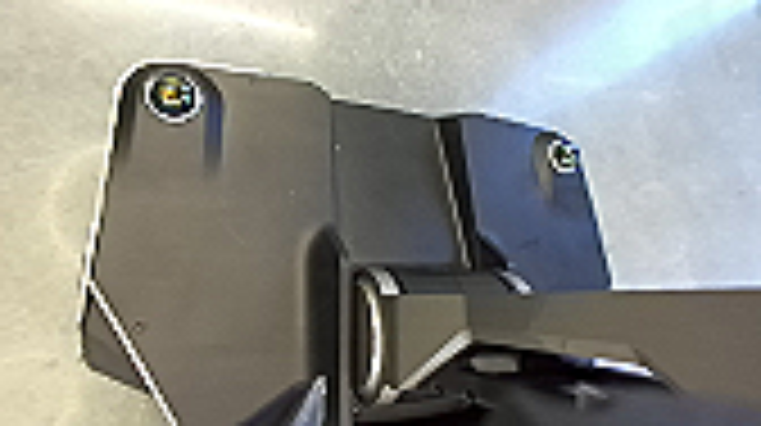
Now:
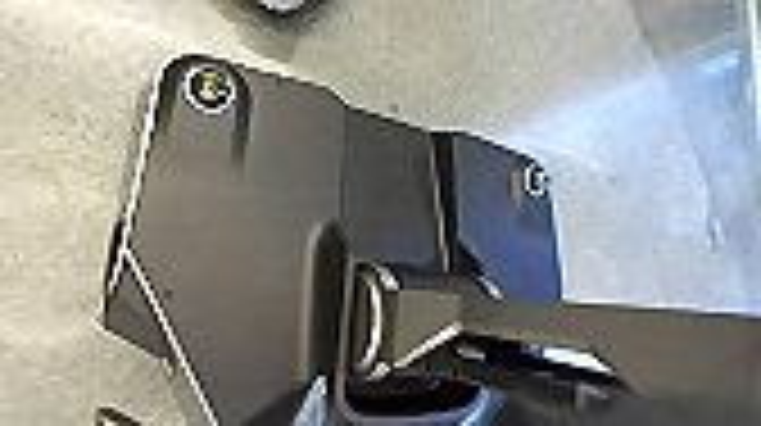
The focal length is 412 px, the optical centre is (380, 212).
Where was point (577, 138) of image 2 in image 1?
[611, 109]
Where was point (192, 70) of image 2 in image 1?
[151, 79]
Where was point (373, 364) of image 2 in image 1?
[378, 388]
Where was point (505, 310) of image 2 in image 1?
[519, 311]
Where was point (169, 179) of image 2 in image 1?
[135, 198]
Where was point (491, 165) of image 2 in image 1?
[508, 145]
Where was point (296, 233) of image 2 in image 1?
[283, 243]
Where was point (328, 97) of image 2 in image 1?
[311, 91]
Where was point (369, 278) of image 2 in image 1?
[365, 286]
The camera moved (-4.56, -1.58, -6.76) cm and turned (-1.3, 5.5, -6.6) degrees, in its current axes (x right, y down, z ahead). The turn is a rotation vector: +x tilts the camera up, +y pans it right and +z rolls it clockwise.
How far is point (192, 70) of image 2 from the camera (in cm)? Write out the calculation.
In image 1: (151, 79)
Lens distortion: small
With the camera's turn undone = (151, 79) rotated by (1.3, -5.5, 6.6) degrees = (113, 31)
Parallax in x = 113 - 192 = -79 px
Pixels from centre = 113 - 380 = -267 px
Depth = (focal length × move right - pixels from centre × move ahead) / parallax = (412 × (-4.56) - (-267) × (-6.76)) / (-79) = (-1878.72 - 1804.92) / (-79) = -3683.64 / (-79) = 46.6 cm
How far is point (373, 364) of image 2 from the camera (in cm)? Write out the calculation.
In image 1: (378, 388)
Lens distortion: small
With the camera's turn undone = (378, 388) rotated by (1.3, -5.5, 6.6) degrees = (319, 375)
Parallax in x = 319 - 373 = -54 px
Pixels from centre = 319 - 380 = -61 px
Depth = (focal length × move right - pixels from centre × move ahead) / parallax = (412 × (-4.56) - (-61) × (-6.76)) / (-54) = (-1878.72 - 412.36) / (-54) = -2291.08 / (-54) = 42.4 cm
